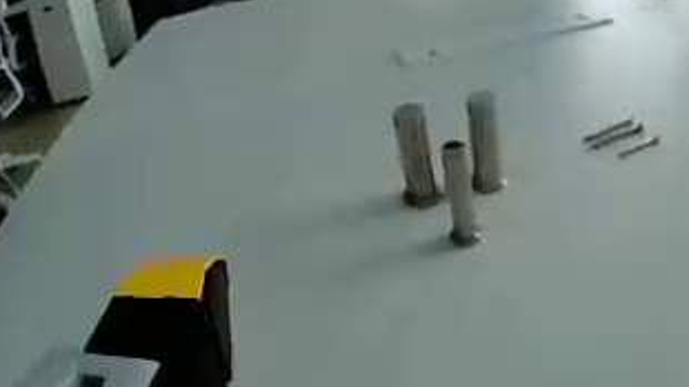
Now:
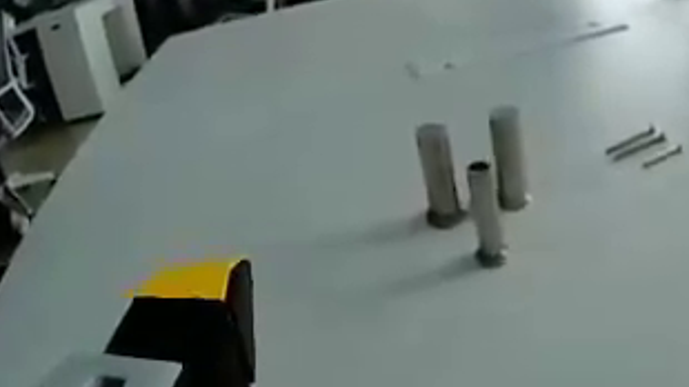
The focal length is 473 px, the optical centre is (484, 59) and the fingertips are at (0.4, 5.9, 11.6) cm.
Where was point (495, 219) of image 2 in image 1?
[468, 201]
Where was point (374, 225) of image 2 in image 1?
[352, 204]
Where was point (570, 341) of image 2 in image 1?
[543, 323]
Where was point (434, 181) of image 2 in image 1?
[412, 163]
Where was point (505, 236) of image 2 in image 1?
[478, 218]
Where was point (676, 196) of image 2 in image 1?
[656, 187]
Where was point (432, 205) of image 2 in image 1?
[409, 186]
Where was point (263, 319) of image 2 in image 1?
[239, 313]
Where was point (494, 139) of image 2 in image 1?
[471, 123]
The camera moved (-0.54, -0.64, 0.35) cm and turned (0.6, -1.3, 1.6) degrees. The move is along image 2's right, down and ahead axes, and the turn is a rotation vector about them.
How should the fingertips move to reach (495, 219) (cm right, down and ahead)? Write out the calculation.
Same point in image 1: (468, 201)
Lens distortion: too large to triangulate
Depth ≈ 24.3 cm
Right of the camera ≈ 0.6 cm
Down from the camera ≈ 8.6 cm
From the fingertips = (right, down, depth) − fingertips = (0.6, 8.6, 24.3) − (0.4, 5.9, 11.6) = (0.2, 2.7, 12.7) cm
Between the fingers? no
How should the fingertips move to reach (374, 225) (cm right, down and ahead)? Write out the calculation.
Same point in image 1: (352, 204)
Lens distortion: too large to triangulate
Depth ≈ 29.2 cm
Right of the camera ≈ -7.2 cm
Down from the camera ≈ 10.9 cm
From the fingertips = (right, down, depth) − fingertips = (-7.2, 10.9, 29.2) − (0.4, 5.9, 11.6) = (-7.6, 5.0, 17.6) cm
Between the fingers? no
